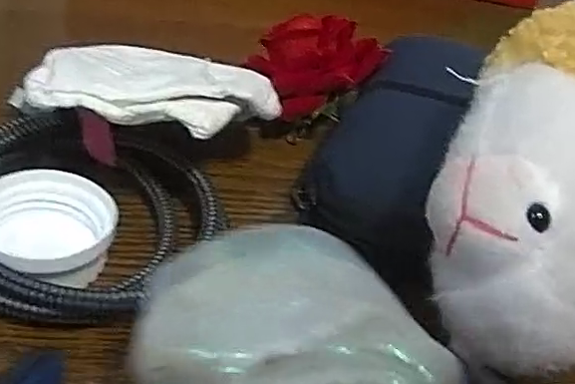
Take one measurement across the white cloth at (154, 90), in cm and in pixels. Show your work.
Physical span ≈ 8.2 cm
Endpoints: (27, 72), (281, 109)
Span in pixels = √((281 − 27)² + (109 − 72)²) = 257 px
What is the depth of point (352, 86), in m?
0.276
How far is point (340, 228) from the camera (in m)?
0.217
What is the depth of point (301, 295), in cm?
12.8
